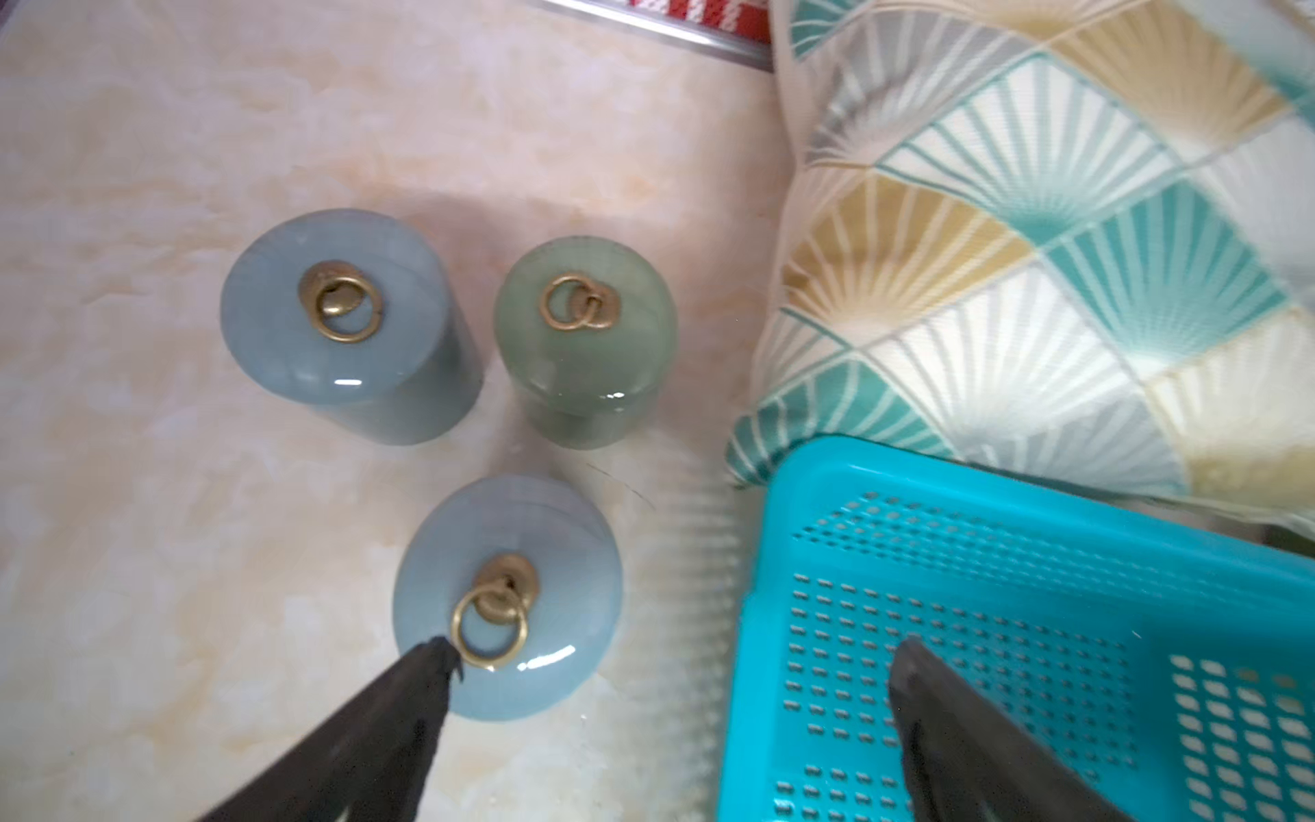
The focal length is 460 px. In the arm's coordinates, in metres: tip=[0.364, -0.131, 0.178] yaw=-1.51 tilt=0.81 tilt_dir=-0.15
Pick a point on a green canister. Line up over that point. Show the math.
Green canister: at (586, 309)
Going straight down, the gripper lands at: (616, 624)
Gap right in the image ≈ -0.017 m
Gap up in the image ≈ 0.113 m
Image right, in the arm's axes = (cos(yaw), sin(yaw)) = (cos(-1.51), sin(-1.51)) = (0.061, -0.998)
Image up, in the arm's axes = (-sin(yaw), cos(yaw)) = (0.998, 0.061)
Move = gap right * image right + gap up * image up = -0.017 * (0.061, -0.998) + 0.113 * (0.998, 0.061) = (0.112, 0.024) m
Target = tip + move = (0.364, -0.131) + (0.112, 0.024) = (0.476, -0.107) m
Length of the move = sqrt(0.112^2 + 0.024^2) = 0.115 m
Lined up to begin with (within 0.02 m)? 0.115 >= 0.02, so no
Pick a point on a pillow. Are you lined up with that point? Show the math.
Pillow: at (1043, 283)
Going straight down, the gripper lands at: (616, 624)
Gap right in the image ≈ 0.151 m
Gap up in the image ≈ 0.114 m
Image right, in the arm's axes = (cos(yaw), sin(yaw)) = (cos(-1.51), sin(-1.51)) = (0.061, -0.998)
Image up, in the arm's axes = (-sin(yaw), cos(yaw)) = (0.998, 0.061)
Move = gap right * image right + gap up * image up = 0.151 * (0.061, -0.998) + 0.114 * (0.998, 0.061) = (0.123, -0.144) m
Target = tip + move = (0.364, -0.131) + (0.123, -0.144) = (0.487, -0.275) m
Length of the move = sqrt(0.123^2 + (-0.144)^2) = 0.189 m
Lined up (within 0.02 m)? 0.189 >= 0.02, so no
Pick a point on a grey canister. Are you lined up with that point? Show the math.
Grey canister: at (340, 312)
Going straight down, the gripper lands at: (616, 624)
Gap right in the image ≈ -0.108 m
Gap up in the image ≈ 0.104 m
Image right, in the arm's axes = (cos(yaw), sin(yaw)) = (cos(-1.51), sin(-1.51)) = (0.061, -0.998)
Image up, in the arm's axes = (-sin(yaw), cos(yaw)) = (0.998, 0.061)
Move = gap right * image right + gap up * image up = -0.108 * (0.061, -0.998) + 0.104 * (0.998, 0.061) = (0.097, 0.114) m
Target = tip + move = (0.364, -0.131) + (0.097, 0.114) = (0.461, -0.017) m
Length of the move = sqrt(0.097^2 + 0.114^2) = 0.150 m
Lined up (within 0.02 m)? 0.150 >= 0.02, so no
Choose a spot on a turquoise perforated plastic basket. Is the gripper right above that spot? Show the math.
Turquoise perforated plastic basket: at (1125, 626)
Going straight down, the gripper lands at: (616, 624)
Gap right in the image ≈ 0.355 m
Gap up in the image ≈ -0.017 m
Image right, in the arm's axes = (cos(yaw), sin(yaw)) = (cos(-1.51), sin(-1.51)) = (0.061, -0.998)
Image up, in the arm's axes = (-sin(yaw), cos(yaw)) = (0.998, 0.061)
Move = gap right * image right + gap up * image up = 0.355 * (0.061, -0.998) + (-0.017) * (0.998, 0.061) = (0.005, -0.355) m
Target = tip + move = (0.364, -0.131) + (0.005, -0.355) = (0.369, -0.486) m
Length of the move = sqrt(0.005^2 + (-0.355)^2) = 0.355 m
Lined up (within 0.02 m)? 0.355 >= 0.02, so no
